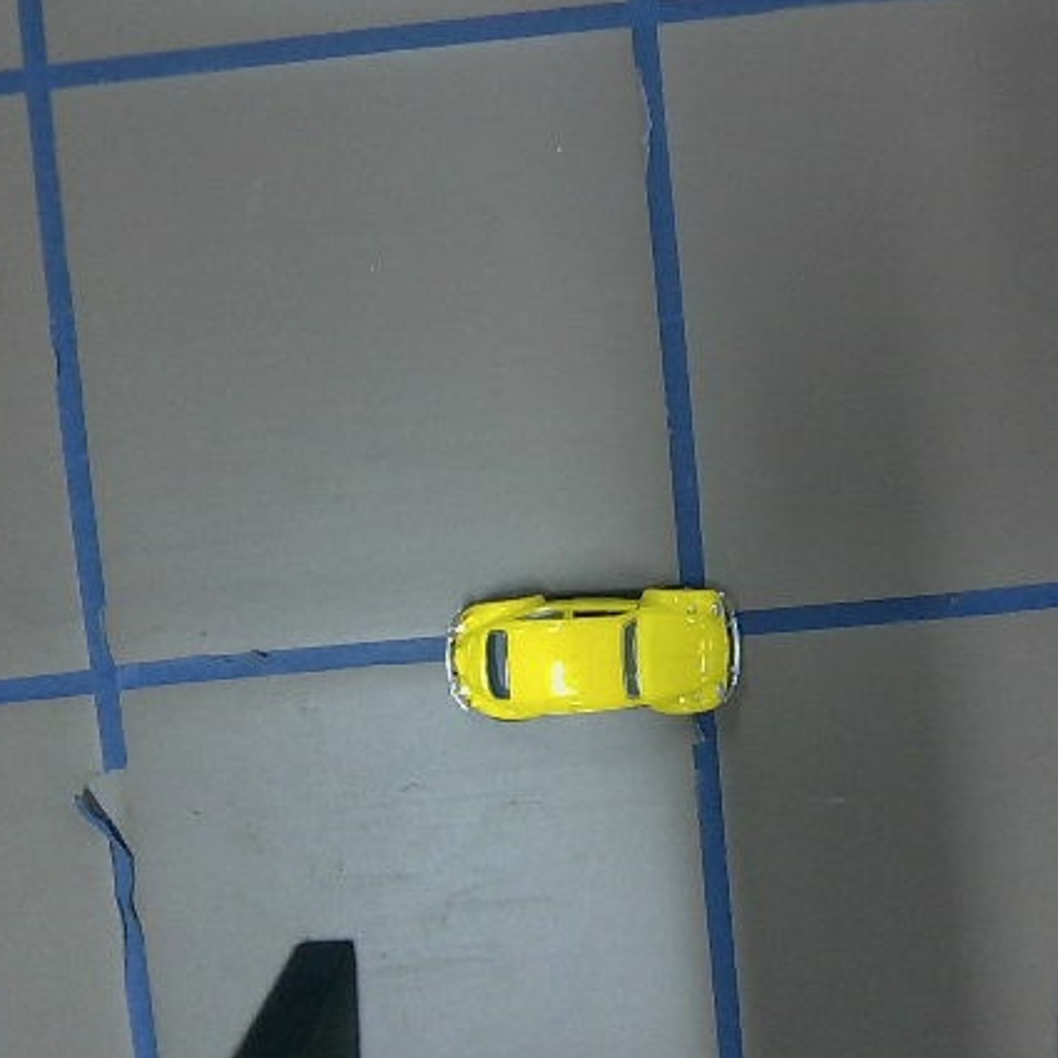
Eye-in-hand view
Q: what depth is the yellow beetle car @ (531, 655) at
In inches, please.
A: Approx. 16.7 in
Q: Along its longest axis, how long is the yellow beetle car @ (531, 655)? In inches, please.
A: Approx. 4.4 in
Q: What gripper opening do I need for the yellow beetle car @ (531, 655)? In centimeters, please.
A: Approx. 4.2 cm
